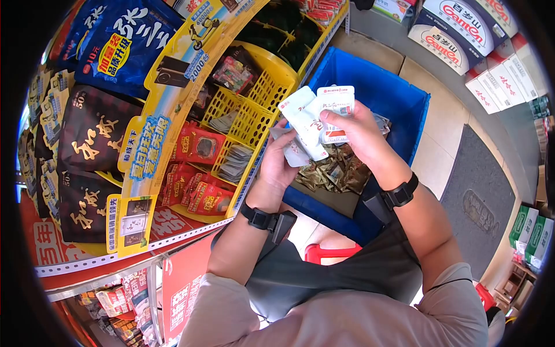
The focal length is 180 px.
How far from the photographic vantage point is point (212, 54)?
0.802 feet

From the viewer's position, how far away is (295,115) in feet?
1.030

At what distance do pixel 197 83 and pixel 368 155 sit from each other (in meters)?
0.318

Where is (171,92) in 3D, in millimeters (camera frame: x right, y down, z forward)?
(-180, -120, 212)

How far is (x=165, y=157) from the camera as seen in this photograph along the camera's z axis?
10.35 inches

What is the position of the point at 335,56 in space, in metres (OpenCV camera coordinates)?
(0.183, -0.440, 0.568)

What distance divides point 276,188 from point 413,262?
36.3 centimetres

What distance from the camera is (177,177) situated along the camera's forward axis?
20.52 inches

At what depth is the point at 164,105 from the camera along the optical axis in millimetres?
212

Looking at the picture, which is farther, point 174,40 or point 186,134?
point 186,134

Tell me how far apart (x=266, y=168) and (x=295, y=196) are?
367 millimetres

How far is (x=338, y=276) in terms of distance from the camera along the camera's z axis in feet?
1.184

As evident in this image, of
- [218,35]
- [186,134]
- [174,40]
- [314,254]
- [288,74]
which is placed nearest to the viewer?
[174,40]

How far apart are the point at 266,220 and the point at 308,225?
1.978 feet

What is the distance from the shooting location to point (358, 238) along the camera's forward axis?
0.517m

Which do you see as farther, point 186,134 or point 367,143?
point 186,134

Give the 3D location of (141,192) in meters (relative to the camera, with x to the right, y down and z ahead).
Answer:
(-0.257, 0.040, 0.231)

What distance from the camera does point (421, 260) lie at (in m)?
0.253

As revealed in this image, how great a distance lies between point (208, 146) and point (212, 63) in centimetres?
37.8

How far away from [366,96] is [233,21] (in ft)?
2.207

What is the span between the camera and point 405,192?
0.834ft

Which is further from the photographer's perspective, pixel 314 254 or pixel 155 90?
pixel 314 254

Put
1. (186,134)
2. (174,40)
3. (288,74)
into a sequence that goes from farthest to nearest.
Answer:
1. (288,74)
2. (186,134)
3. (174,40)
